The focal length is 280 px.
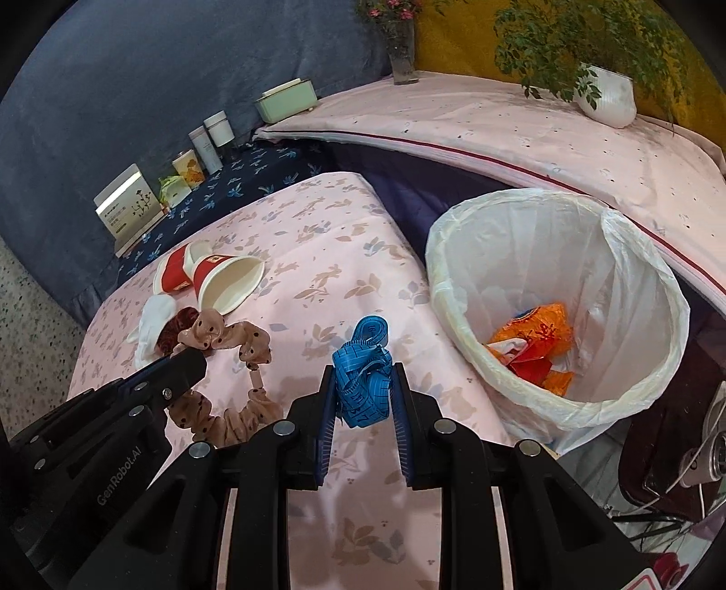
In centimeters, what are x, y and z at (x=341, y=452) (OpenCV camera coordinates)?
(-1.5, 9.5, 16.5)

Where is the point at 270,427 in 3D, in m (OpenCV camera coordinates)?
(-0.028, 0.037, 0.076)

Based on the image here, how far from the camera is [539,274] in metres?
0.325

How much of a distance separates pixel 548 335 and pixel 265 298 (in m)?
0.367

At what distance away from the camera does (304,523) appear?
13.8 cm

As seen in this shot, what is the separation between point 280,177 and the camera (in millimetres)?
696

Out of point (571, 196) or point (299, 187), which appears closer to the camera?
point (571, 196)

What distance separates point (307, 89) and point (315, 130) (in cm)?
33.0

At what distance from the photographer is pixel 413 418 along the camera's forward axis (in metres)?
0.085

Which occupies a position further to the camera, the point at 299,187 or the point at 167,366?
the point at 299,187

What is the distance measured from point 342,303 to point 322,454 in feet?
0.575

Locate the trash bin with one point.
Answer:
[635, 289]

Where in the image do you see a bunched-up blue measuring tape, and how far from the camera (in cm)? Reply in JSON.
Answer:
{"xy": [364, 372], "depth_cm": 11.2}

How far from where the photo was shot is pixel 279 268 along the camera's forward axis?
0.298 m

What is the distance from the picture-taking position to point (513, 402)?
0.147 meters

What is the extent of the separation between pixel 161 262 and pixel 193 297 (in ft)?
0.310

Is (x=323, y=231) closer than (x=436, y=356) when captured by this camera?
No

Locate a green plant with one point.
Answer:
[590, 38]

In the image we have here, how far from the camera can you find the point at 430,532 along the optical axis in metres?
0.119

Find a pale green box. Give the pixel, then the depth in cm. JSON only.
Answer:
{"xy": [286, 101], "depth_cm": 70.4}

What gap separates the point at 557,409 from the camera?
0.126 m
